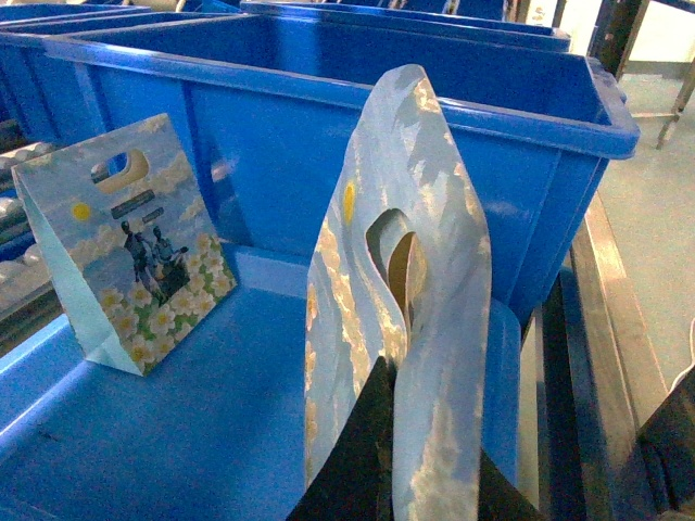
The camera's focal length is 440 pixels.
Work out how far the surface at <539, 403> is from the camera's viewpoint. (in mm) I'd say 320 millimetres.
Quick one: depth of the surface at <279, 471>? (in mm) Maybe 258 millimetres.
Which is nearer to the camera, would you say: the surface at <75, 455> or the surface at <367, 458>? The surface at <367, 458> is closer to the camera.
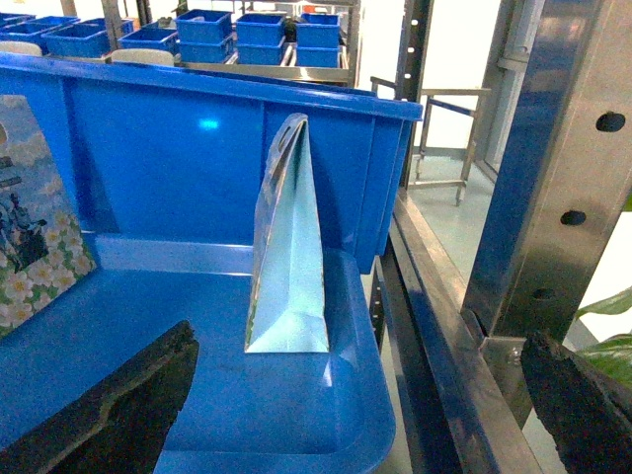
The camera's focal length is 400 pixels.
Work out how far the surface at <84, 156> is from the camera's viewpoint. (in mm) I'd say 371 millimetres.
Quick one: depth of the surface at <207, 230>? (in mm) Maybe 392 millimetres.
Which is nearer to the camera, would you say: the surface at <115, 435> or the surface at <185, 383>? The surface at <115, 435> is closer to the camera.
